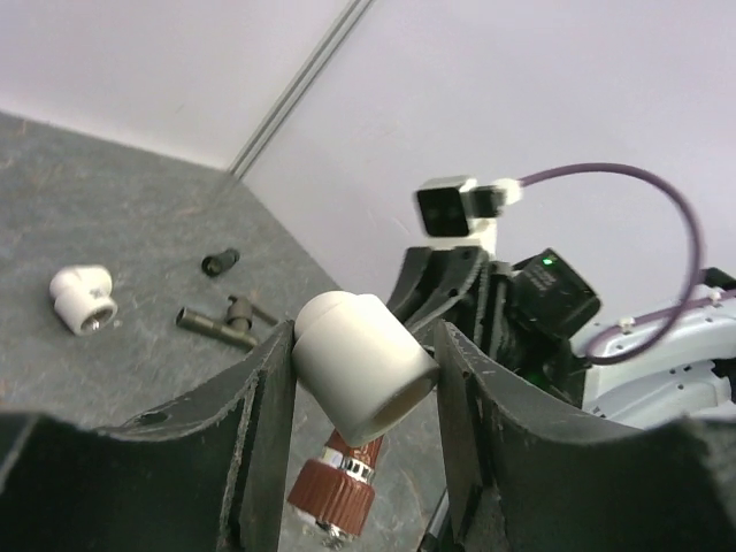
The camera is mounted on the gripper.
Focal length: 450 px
Quick one: depth of pixel (500, 48)?
A. 80cm
B. 56cm

A

What's the distance to pixel (56, 200) from the camera position?
A. 24cm
B. 6cm
C. 49cm
D. 12cm

C

At what distance from the camera does pixel (390, 284) appear?
A. 89cm
B. 162cm
C. 294cm

A

Give the depth of pixel (32, 384) relative to the camera.
A. 16cm
B. 8cm
C. 62cm
D. 32cm

D

